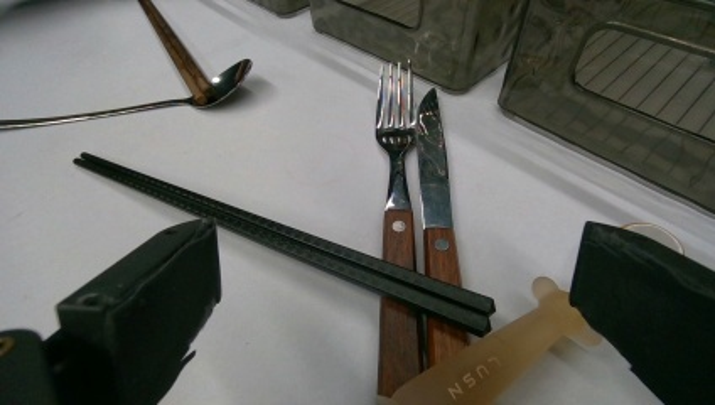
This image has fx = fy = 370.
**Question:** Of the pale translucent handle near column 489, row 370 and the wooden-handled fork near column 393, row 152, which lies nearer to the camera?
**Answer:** pale translucent handle

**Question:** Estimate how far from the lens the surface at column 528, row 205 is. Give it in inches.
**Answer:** 6.7

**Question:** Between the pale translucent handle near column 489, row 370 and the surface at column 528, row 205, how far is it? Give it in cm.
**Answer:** 9.1

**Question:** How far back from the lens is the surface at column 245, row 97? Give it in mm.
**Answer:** 246

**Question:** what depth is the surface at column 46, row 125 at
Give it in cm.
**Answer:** 24.4

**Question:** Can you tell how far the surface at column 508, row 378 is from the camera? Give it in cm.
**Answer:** 10.6

